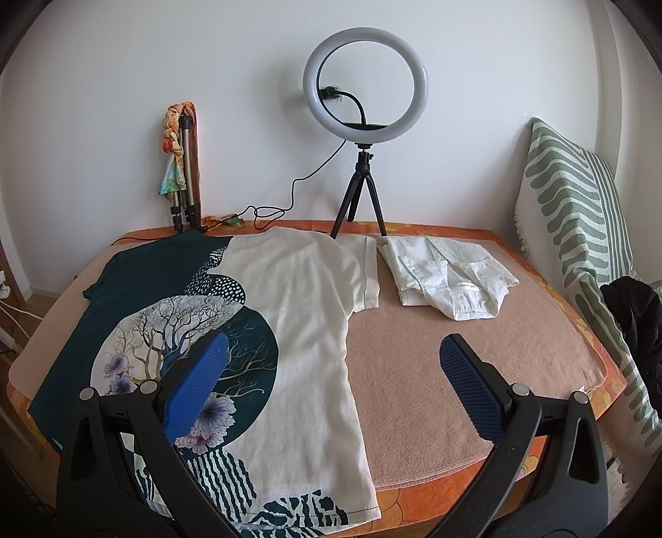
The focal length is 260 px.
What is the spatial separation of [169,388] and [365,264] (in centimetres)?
41.9

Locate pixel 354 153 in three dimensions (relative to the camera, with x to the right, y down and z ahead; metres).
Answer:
(0.057, -0.268, 0.570)

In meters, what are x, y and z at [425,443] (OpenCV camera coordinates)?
(0.101, 0.193, 0.209)

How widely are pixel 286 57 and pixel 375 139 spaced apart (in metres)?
0.29

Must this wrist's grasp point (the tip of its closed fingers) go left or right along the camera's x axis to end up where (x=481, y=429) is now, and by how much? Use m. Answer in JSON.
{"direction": "right", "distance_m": 0.052}

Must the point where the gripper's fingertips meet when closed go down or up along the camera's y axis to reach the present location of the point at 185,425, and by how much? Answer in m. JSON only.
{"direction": "down", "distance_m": 0.018}

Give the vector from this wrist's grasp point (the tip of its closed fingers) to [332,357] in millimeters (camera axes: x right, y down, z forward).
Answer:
(0, 81, 173)

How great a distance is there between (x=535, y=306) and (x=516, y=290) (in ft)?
0.20

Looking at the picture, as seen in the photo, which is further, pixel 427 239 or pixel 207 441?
pixel 427 239

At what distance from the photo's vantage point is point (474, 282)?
0.41 m

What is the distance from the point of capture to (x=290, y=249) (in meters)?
0.51

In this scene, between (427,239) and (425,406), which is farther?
(427,239)

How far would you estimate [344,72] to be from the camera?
17.48 inches

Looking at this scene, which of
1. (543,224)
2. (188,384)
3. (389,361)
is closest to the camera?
(188,384)

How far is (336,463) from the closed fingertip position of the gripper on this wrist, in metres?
0.17

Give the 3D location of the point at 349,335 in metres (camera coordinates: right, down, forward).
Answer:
(0.025, 0.098, 0.339)

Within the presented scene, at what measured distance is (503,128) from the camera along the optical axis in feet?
1.69

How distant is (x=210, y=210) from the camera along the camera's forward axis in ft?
2.04

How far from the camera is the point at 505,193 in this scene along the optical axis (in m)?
0.63

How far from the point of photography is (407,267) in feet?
1.40

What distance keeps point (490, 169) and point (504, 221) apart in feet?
0.67

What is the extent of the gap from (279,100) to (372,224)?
0.40 meters

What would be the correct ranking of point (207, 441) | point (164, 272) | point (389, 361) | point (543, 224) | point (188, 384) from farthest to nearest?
point (543, 224)
point (164, 272)
point (389, 361)
point (207, 441)
point (188, 384)

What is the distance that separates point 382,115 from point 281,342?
525mm

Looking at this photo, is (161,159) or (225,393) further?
(161,159)

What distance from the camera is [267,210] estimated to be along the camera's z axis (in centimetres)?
63.9

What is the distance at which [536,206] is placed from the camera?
532 mm
